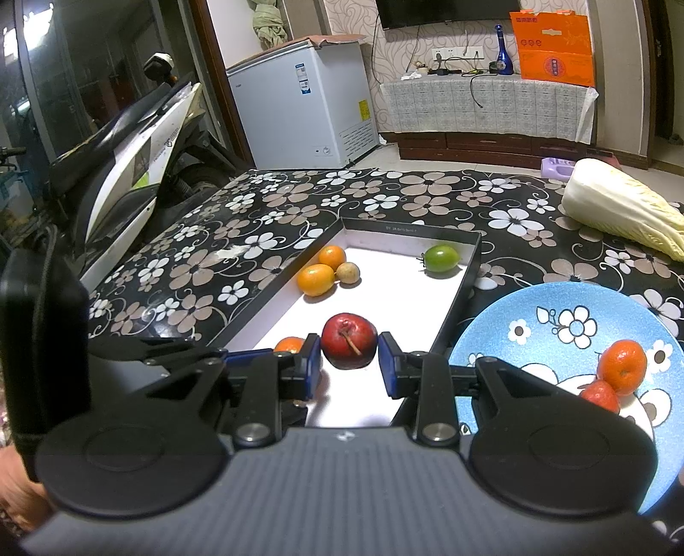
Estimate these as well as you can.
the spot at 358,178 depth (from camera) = 597 millimetres
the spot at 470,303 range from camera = 283 millimetres
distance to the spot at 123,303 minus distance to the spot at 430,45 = -1263 millimetres
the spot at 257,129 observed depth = 2084 millimetres
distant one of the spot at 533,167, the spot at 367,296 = the spot at 533,167
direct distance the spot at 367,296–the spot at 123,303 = 405 millimetres
